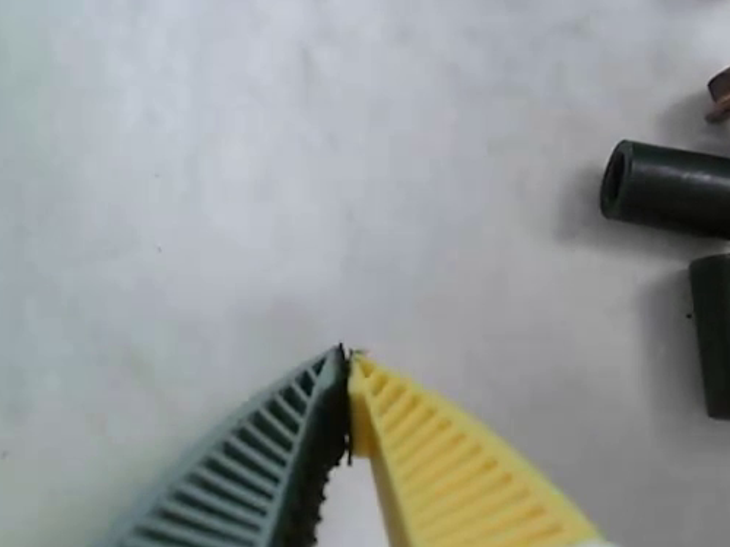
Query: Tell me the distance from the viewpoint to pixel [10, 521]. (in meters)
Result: 0.142 meters
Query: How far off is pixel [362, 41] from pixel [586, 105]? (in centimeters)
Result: 5.6 centimeters
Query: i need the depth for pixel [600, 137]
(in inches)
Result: 6.0 inches
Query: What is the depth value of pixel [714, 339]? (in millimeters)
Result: 140 millimeters
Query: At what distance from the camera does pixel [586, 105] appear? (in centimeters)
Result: 15.4 centimeters
